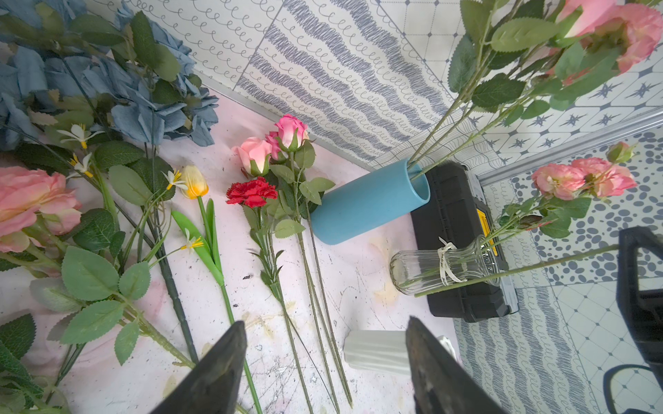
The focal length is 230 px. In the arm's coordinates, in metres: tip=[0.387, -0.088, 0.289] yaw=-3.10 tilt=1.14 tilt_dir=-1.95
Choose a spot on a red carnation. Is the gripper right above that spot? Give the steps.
Red carnation: at (249, 193)
Where the gripper would land: (175, 339)
Gap right in the image ≈ 0.032 m
Gap up in the image ≈ 0.169 m
Image right, in the arm's axes = (cos(yaw), sin(yaw)) = (cos(-3.10), sin(-3.10)) = (-0.999, -0.042)
Image up, in the arm's axes = (-sin(yaw), cos(yaw)) = (0.042, -0.999)
Move = gap right · image right + gap up · image up = 0.032 · (-0.999, -0.042) + 0.169 · (0.042, -0.999) = (-0.025, -0.170) m
Goal = tip + move = (0.387, -0.088) + (-0.025, -0.170) = (0.362, -0.258) m
Length of the move = √((-0.025)² + (-0.170)²) = 0.172 m
Lined up (within 0.02 m)? 0.172 ≥ 0.02, so no
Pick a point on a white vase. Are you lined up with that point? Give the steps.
White vase: at (374, 350)
Where the gripper would land: (175, 339)
Gap right in the image ≈ 0.277 m
Gap up in the image ≈ -0.016 m
Image right, in the arm's axes = (cos(yaw), sin(yaw)) = (cos(-3.10), sin(-3.10)) = (-0.999, -0.042)
Image up, in the arm's axes = (-sin(yaw), cos(yaw)) = (0.042, -0.999)
Move = gap right · image right + gap up · image up = 0.277 · (-0.999, -0.042) + (-0.016) · (0.042, -0.999) = (-0.277, 0.004) m
Goal = tip + move = (0.387, -0.088) + (-0.277, 0.004) = (0.110, -0.084) m
Length of the move = √((-0.277)² + 0.004²) = 0.277 m
Lined up (within 0.02 m)? 0.277 ≥ 0.02, so no
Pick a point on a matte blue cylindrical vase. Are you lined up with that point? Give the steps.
Matte blue cylindrical vase: at (381, 196)
Where the gripper would land: (175, 339)
Gap right in the image ≈ 0.191 m
Gap up in the image ≈ 0.176 m
Image right, in the arm's axes = (cos(yaw), sin(yaw)) = (cos(-3.10), sin(-3.10)) = (-0.999, -0.042)
Image up, in the arm's axes = (-sin(yaw), cos(yaw)) = (0.042, -0.999)
Move = gap right · image right + gap up · image up = 0.191 · (-0.999, -0.042) + 0.176 · (0.042, -0.999) = (-0.183, -0.184) m
Goal = tip + move = (0.387, -0.088) + (-0.183, -0.184) = (0.204, -0.272) m
Length of the move = √((-0.183)² + (-0.184)²) = 0.260 m
Lined up (within 0.02 m)? 0.260 ≥ 0.02, so no
